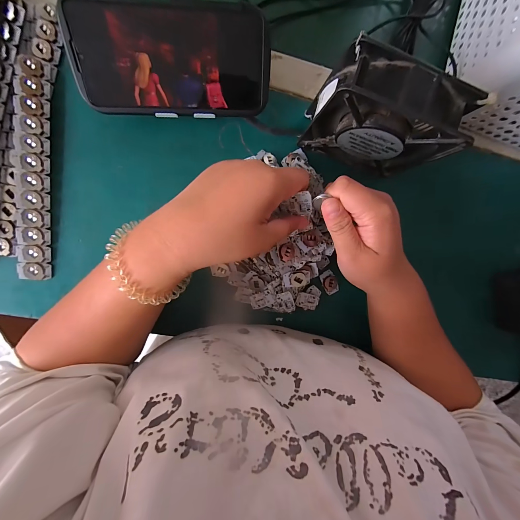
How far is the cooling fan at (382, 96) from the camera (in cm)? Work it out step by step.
Edges: (324, 82), (470, 145)
Physical span: about 15.5 cm
Span in pixels = sqrt((470 - 324)^2 + (145 - 82)^2) = 159 px
Focal length: about 250 px
Distance from the camera = focal length * physical span / span in pixels = 250 * 15.5 / 159 = 24.4 cm
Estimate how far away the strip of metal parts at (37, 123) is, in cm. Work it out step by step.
Edges: (40, 3), (26, 279)
Physical span: about 27.9 cm
Span in pixels = sqrt((40 - 26)^2 + (279 - 3)^2) = 276 px
Distance from the camera = focal length * physical span / span in pixels = 250 * 27.9 / 276 = 25.3 cm
